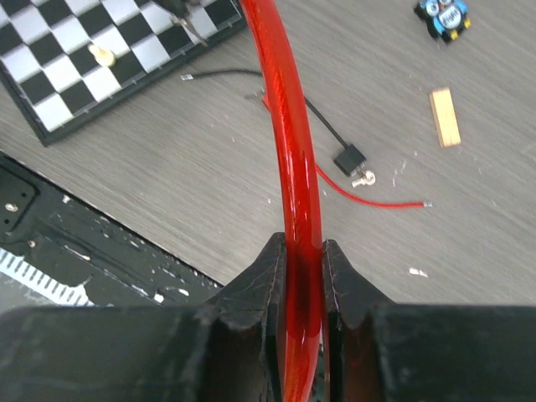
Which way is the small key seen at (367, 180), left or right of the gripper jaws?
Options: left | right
right
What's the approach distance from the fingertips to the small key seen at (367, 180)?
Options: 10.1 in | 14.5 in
10.1 in
